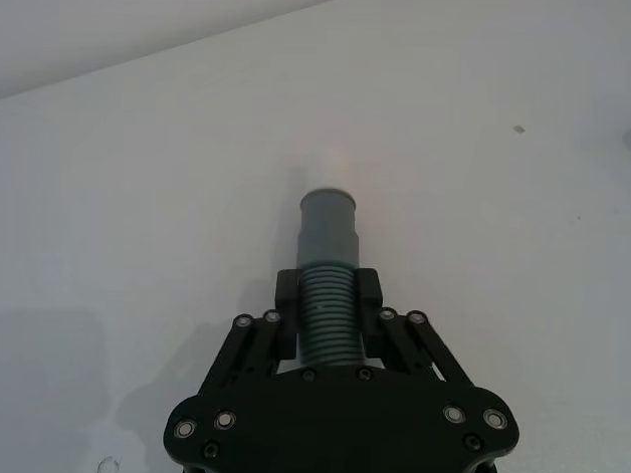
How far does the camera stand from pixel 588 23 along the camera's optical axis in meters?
0.301

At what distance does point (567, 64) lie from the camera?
271mm

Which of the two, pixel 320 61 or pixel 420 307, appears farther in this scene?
pixel 320 61

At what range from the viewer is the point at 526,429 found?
0.468 ft

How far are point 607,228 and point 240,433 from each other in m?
0.202

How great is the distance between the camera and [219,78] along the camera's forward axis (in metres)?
0.267

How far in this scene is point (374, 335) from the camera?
0.139 m

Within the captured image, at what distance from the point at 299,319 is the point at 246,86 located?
6.86 inches

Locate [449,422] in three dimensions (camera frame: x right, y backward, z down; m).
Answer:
(0.034, -0.100, 0.047)

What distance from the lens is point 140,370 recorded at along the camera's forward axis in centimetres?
16.2

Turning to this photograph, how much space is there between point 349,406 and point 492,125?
0.193 metres

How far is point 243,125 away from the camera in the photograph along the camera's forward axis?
0.240 m

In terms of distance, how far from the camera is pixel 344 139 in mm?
220

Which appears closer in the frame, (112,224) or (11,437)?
(11,437)

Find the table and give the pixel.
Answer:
[147, 146]

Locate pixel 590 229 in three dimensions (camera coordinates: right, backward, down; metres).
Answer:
(0.139, -0.198, -0.004)

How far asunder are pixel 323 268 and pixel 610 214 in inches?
6.28

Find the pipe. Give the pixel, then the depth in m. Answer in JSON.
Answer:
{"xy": [327, 297], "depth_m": 0.153}
